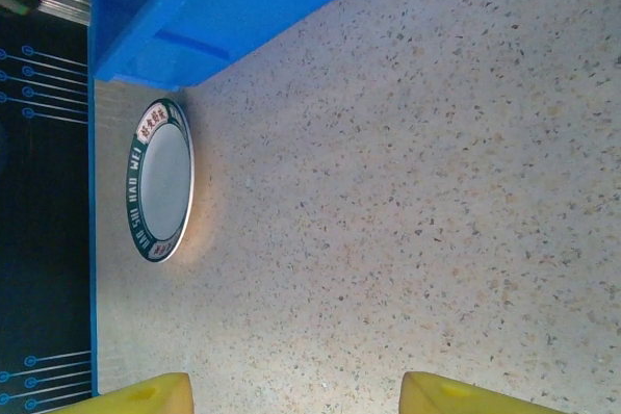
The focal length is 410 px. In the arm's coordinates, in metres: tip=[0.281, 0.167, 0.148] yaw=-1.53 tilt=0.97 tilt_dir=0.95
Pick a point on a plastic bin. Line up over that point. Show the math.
Plastic bin: at (169, 37)
Spot straight below the gripper: (526, 330)
Gap right in the image: about -0.205 m
Gap up in the image: about 0.202 m
Image right, in the arm's axes = (cos(yaw), sin(yaw)) = (cos(-1.53), sin(-1.53)) = (0.041, -0.999)
Image up, in the arm's axes = (-sin(yaw), cos(yaw)) = (0.999, 0.041)
Move = gap right * image right + gap up * image up = -0.205 * (0.041, -0.999) + 0.202 * (0.999, 0.041) = (0.193, 0.213) m
Target = tip + move = (0.281, 0.167) + (0.193, 0.213) = (0.474, 0.380) m
Distance to move = sqrt(0.193^2 + 0.213^2) = 0.287 m
Lined up before the move (within 0.02 m)? 0.287 >= 0.02, so no
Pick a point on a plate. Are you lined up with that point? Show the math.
Plate: at (159, 167)
Spot straight below the gripper: (526, 330)
Gap right in the image: about -0.382 m
Gap up in the image: about 0.150 m
Image right, in the arm's axes = (cos(yaw), sin(yaw)) = (cos(-1.53), sin(-1.53)) = (0.041, -0.999)
Image up, in the arm's axes = (-sin(yaw), cos(yaw)) = (0.999, 0.041)
Move = gap right * image right + gap up * image up = -0.382 * (0.041, -0.999) + 0.150 * (0.999, 0.041) = (0.134, 0.388) m
Target = tip + move = (0.281, 0.167) + (0.134, 0.388) = (0.415, 0.555) m
Distance to move = sqrt(0.134^2 + 0.388^2) = 0.410 m
Lined up (within 0.02 m)? 0.410 >= 0.02, so no
